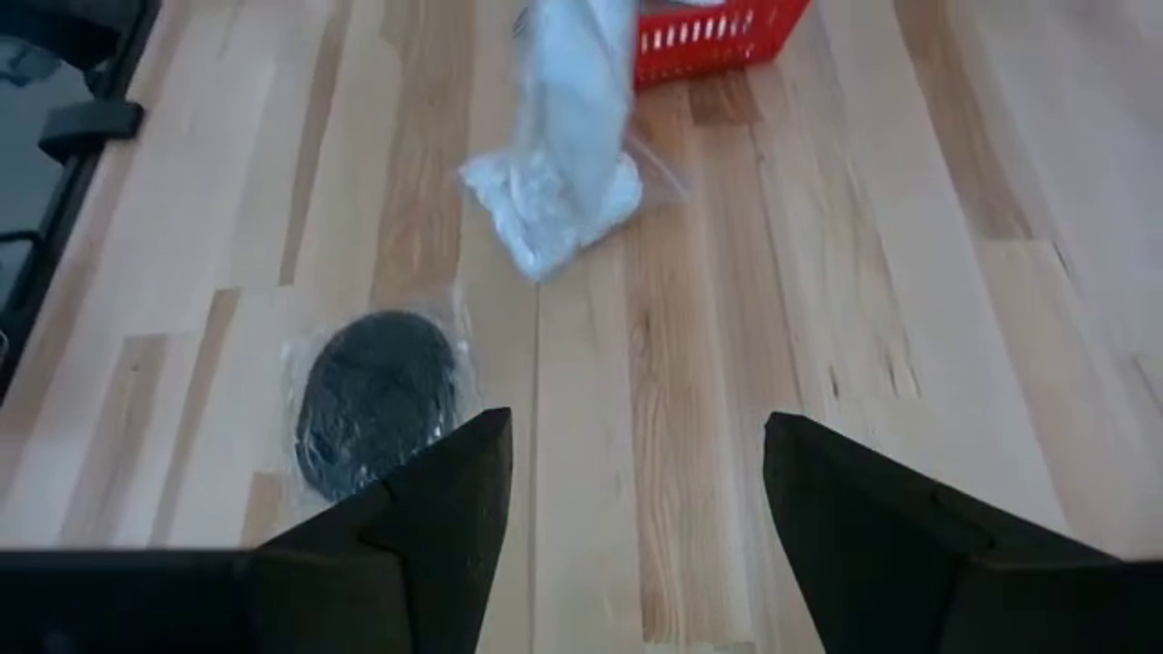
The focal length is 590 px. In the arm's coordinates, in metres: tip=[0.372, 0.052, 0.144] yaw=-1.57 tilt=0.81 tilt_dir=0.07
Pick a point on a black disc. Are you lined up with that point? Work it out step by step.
Black disc: pixel (377, 409)
Going straight down, the gripper lands at: (634, 534)
Gap right in the image ≈ -0.118 m
Gap up in the image ≈ 0.055 m
Image right, in the arm's axes = (cos(yaw), sin(yaw)) = (cos(-1.57), sin(-1.57)) = (0.001, -1.000)
Image up, in the arm's axes = (-sin(yaw), cos(yaw)) = (1.000, 0.001)
Move = gap right × image right + gap up × image up = -0.118 × (0.001, -1.000) + 0.055 × (1.000, 0.001) = (0.055, 0.118) m
Target = tip + move = (0.372, 0.052) + (0.055, 0.118) = (0.427, 0.170) m
Distance to move = √(0.055² + 0.118²) = 0.130 m
Lined up (within 0.02 m)? 0.130 ≥ 0.02, so no
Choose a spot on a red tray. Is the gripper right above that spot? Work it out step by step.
Red tray: pixel (696, 39)
Going straight down, the gripper lands at: (634, 534)
Gap right in the image ≈ 0.042 m
Gap up in the image ≈ 0.249 m
Image right, in the arm's axes = (cos(yaw), sin(yaw)) = (cos(-1.57), sin(-1.57)) = (0.001, -1.000)
Image up, in the arm's axes = (-sin(yaw), cos(yaw)) = (1.000, 0.001)
Move = gap right × image right + gap up × image up = 0.042 × (0.001, -1.000) + 0.249 × (1.000, 0.001) = (0.249, -0.042) m
Target = tip + move = (0.372, 0.052) + (0.249, -0.042) = (0.621, 0.010) m
Distance to move = √(0.249² + (-0.042)²) = 0.253 m
Lined up (within 0.02 m)? 0.253 ≥ 0.02, so no
